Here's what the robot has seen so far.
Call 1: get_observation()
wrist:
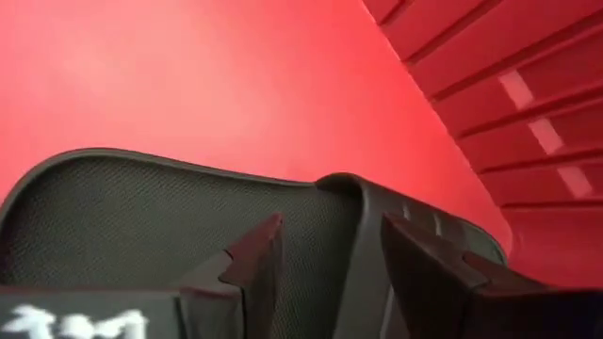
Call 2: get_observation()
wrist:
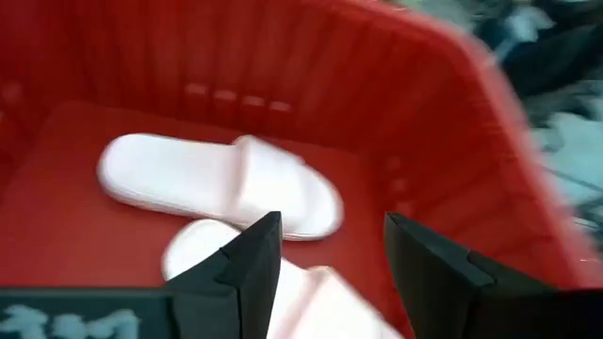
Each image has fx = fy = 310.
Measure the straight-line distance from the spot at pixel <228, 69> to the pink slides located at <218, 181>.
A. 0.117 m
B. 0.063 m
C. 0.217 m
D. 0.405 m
A
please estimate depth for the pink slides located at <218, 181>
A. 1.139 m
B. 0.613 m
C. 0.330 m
C
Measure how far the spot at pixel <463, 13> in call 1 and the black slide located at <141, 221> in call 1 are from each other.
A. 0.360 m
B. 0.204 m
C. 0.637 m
B
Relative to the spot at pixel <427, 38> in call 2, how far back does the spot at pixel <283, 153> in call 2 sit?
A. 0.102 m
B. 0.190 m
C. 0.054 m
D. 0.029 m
C
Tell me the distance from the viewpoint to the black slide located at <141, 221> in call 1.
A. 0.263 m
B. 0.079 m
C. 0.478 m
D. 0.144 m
D
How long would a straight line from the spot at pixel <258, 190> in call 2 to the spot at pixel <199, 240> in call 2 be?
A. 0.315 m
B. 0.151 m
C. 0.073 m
C
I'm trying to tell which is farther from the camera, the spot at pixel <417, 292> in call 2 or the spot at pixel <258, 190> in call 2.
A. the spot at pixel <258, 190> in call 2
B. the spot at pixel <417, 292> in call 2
A
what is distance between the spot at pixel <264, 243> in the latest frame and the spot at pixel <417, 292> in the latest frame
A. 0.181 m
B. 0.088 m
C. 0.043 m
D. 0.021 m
C
